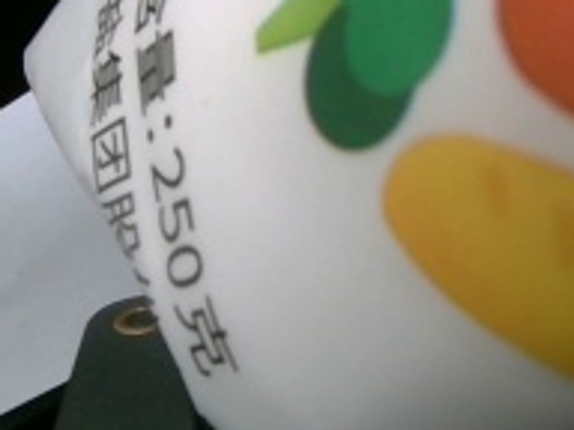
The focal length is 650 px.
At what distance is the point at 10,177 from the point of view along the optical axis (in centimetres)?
31.4

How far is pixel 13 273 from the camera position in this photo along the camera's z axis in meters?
0.260

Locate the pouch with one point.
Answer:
(545, 150)

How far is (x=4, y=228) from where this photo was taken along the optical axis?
0.284m

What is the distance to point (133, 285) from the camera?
22.3cm

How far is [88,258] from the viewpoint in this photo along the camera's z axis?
245 millimetres

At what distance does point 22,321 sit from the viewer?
9.32 inches

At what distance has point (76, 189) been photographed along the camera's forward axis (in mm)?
281

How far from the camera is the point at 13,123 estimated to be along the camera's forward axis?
13.93 inches
